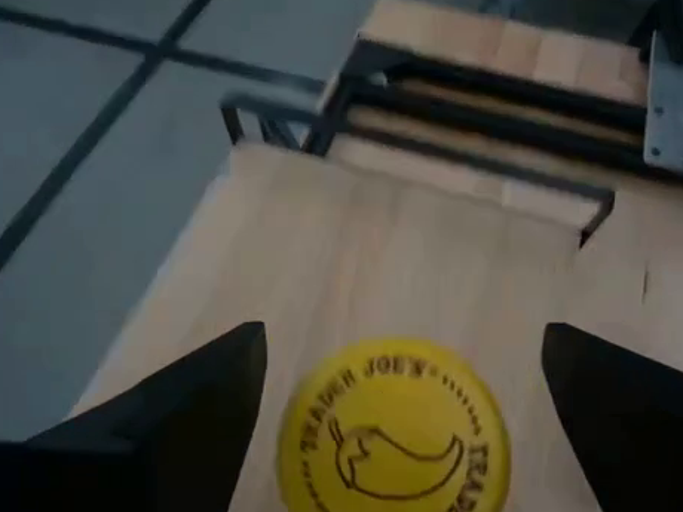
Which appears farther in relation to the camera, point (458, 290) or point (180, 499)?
point (458, 290)

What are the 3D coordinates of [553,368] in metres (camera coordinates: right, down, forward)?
(0.045, 0.024, 0.101)

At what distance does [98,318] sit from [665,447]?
4.366 ft

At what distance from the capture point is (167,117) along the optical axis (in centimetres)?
155.7

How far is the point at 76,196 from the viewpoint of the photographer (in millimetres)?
1415

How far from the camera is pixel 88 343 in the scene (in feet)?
3.895

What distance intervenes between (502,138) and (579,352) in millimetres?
413

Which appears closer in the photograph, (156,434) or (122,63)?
(156,434)

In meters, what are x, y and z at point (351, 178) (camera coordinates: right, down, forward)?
(0.006, -0.043, 0.266)

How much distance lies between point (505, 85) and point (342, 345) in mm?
366

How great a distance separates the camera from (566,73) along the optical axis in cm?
49.2

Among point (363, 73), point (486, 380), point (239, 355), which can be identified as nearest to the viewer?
point (239, 355)

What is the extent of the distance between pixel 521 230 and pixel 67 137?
1644 millimetres

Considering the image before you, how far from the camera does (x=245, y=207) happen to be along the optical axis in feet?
0.847

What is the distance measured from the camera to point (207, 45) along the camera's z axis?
173.0cm

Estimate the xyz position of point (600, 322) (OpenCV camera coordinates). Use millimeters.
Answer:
(205, 53, 370)

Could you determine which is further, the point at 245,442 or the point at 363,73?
the point at 363,73

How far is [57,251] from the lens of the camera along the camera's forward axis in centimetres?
132.6

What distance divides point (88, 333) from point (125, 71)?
95.7 cm

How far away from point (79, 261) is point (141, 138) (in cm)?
44.2

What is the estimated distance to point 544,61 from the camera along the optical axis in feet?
1.648

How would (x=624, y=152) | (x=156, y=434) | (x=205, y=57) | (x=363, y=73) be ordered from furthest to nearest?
(x=205, y=57)
(x=363, y=73)
(x=624, y=152)
(x=156, y=434)

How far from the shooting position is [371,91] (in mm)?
480
